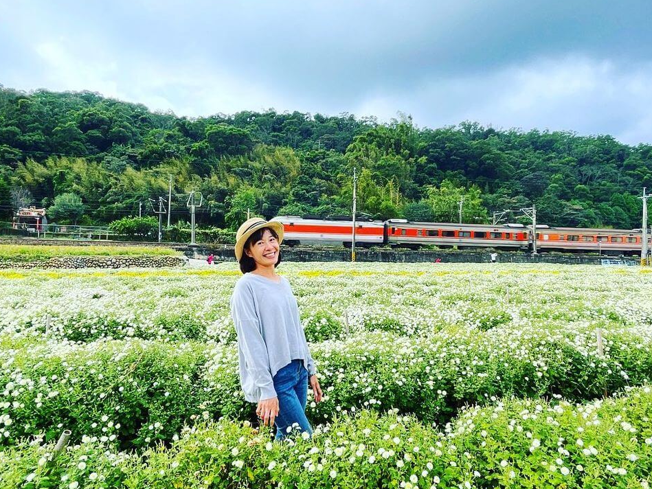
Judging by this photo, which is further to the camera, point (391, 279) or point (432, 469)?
point (391, 279)

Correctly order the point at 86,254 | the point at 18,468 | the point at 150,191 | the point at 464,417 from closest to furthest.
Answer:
the point at 18,468, the point at 464,417, the point at 86,254, the point at 150,191

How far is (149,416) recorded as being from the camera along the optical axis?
3.35 metres

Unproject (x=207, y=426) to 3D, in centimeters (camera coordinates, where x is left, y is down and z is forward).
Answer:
(99, 152, 286)

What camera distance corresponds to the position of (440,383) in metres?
3.85

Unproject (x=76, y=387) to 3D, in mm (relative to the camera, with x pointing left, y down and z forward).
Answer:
(2415, 1383, 3327)

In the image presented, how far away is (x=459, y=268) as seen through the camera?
20.7 m

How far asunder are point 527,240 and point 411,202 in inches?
929

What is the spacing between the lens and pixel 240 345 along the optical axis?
224 centimetres

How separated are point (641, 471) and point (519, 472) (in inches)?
27.9

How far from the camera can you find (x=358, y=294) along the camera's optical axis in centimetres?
988

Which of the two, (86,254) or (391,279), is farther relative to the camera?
(86,254)

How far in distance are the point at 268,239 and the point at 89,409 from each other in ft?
8.31

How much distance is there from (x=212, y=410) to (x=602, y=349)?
4.94 meters

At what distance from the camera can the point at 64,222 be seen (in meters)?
41.0

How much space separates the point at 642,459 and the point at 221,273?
52.3 feet

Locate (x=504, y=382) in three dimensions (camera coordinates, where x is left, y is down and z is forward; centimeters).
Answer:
(-210, 162, 397)

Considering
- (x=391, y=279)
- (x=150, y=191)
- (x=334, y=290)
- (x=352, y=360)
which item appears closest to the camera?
(x=352, y=360)

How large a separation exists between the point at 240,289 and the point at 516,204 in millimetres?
64087

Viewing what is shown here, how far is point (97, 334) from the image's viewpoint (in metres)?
6.13

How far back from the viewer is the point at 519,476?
2002mm

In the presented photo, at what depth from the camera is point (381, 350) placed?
4223 mm

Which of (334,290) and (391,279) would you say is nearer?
(334,290)
